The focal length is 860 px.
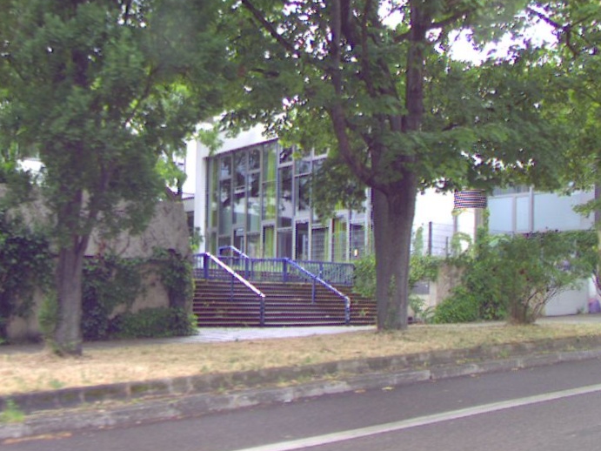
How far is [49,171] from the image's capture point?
1093 centimetres

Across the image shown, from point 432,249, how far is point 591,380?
24441 mm

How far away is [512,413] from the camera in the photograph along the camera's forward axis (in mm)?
10125

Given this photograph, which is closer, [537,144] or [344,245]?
[537,144]

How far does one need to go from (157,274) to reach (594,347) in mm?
10168

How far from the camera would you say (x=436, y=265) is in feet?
100

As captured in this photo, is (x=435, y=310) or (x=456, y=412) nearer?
(x=456, y=412)

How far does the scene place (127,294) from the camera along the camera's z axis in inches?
832

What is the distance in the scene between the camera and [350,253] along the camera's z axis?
34.3 metres

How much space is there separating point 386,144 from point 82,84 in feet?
22.6

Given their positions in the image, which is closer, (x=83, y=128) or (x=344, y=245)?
(x=83, y=128)

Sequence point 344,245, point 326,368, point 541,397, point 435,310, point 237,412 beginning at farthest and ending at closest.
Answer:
point 344,245 > point 435,310 > point 326,368 > point 541,397 > point 237,412

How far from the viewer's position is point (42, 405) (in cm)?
855

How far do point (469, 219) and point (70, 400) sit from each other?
28.2 metres

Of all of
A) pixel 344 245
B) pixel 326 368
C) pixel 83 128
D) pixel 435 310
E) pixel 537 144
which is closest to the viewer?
pixel 83 128

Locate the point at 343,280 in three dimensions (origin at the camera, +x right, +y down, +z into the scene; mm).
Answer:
(1534, 2009, 33116)

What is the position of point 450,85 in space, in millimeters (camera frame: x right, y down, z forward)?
(2975, -2742, 18810)

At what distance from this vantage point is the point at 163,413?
9124 mm

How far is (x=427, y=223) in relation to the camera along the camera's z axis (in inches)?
1474

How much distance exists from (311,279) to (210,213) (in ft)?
65.9

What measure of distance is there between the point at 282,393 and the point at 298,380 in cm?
79

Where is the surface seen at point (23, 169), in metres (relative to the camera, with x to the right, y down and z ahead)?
(-3.86, -0.77, 11.66)

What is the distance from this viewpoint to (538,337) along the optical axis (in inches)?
672
